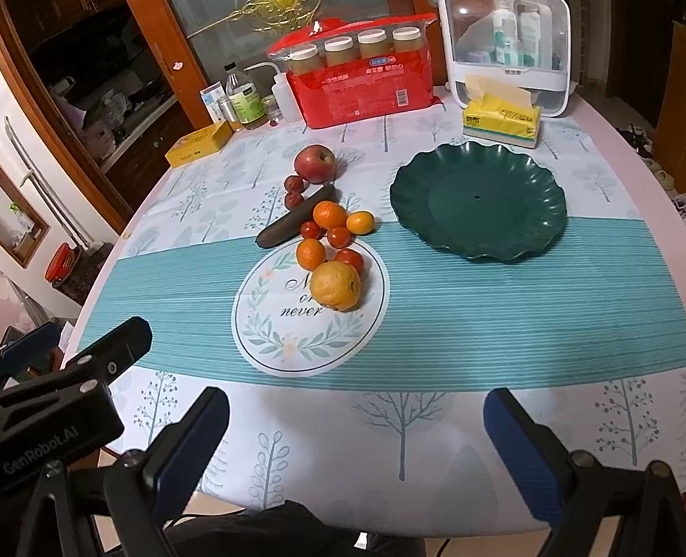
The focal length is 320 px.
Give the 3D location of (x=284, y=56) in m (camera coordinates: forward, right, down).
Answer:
(0.510, -0.116, -0.433)

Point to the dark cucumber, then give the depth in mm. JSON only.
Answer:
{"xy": [298, 223], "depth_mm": 440}

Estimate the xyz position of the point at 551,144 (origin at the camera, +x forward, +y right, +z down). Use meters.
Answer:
(0.450, 0.368, -0.249)

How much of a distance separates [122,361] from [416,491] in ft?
0.806

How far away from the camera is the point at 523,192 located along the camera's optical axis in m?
0.386

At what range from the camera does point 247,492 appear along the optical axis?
25.9 centimetres

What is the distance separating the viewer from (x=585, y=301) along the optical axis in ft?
0.921

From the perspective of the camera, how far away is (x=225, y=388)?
1.106ft

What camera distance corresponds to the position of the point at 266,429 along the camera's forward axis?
0.974 ft

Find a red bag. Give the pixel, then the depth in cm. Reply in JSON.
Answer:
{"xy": [360, 86], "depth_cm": 56.1}

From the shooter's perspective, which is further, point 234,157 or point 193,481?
point 234,157

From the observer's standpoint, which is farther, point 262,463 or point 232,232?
point 232,232

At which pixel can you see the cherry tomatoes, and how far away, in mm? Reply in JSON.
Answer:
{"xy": [339, 236], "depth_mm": 405}

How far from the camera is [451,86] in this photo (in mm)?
540

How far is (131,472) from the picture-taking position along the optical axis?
0.203 feet

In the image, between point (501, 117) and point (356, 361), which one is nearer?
point (356, 361)

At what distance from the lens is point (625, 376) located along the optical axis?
0.717 feet

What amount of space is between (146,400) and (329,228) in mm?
344

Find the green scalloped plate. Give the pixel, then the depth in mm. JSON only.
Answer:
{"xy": [478, 199], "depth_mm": 401}

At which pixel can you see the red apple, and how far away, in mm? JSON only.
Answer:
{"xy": [315, 162], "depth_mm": 480}

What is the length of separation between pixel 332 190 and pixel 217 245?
0.671 ft

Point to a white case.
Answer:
(507,37)

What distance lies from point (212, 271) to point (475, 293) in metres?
0.369
